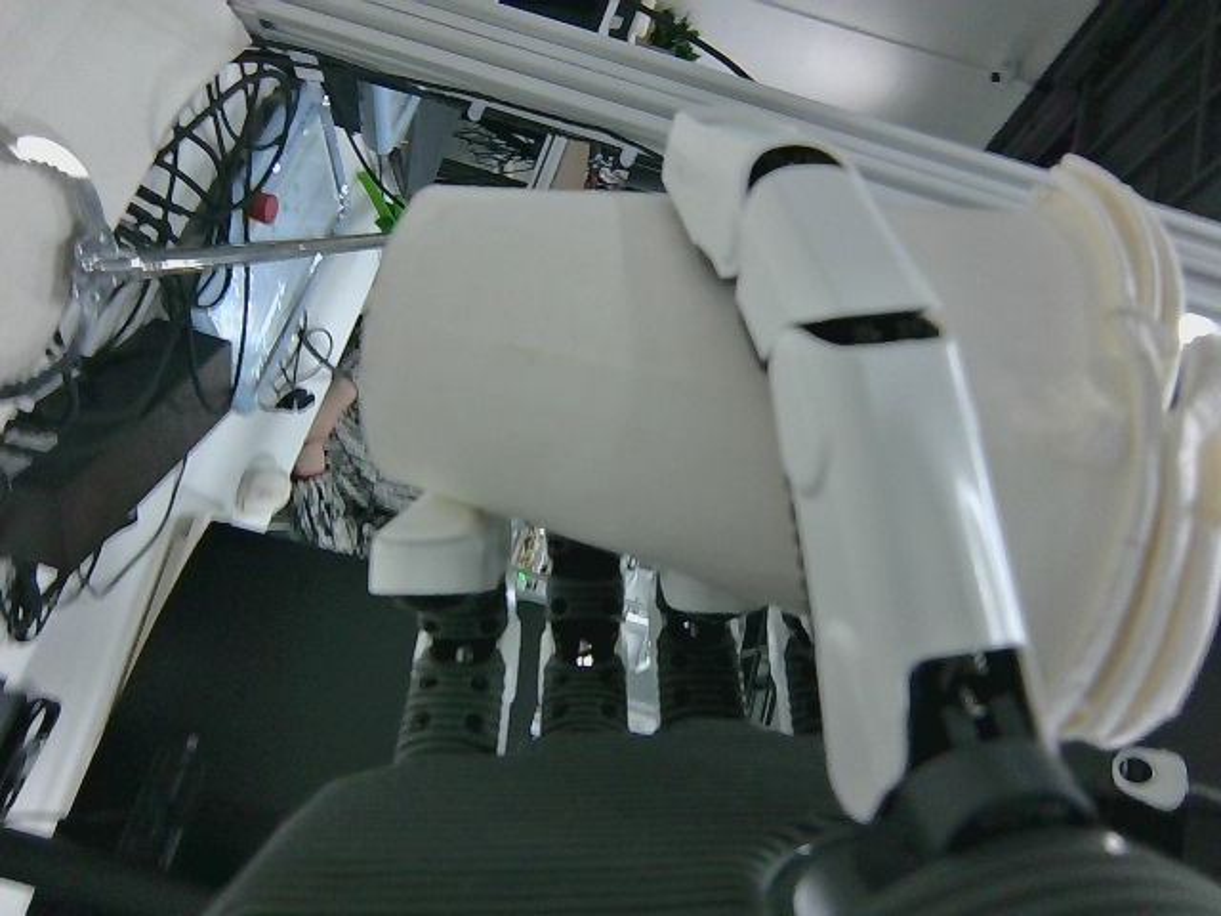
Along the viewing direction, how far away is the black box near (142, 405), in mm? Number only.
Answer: 614
